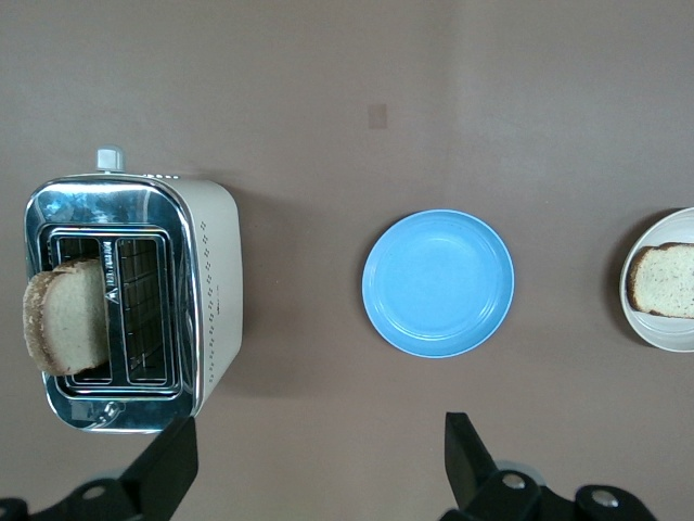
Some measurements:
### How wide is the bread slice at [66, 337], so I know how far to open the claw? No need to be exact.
roughly 0.07 metres

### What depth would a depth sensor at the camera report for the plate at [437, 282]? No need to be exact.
roughly 0.56 metres

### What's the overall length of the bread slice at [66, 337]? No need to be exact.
roughly 0.10 metres

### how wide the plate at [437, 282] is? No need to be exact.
roughly 0.20 metres

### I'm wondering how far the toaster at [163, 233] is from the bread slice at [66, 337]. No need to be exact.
roughly 0.12 metres

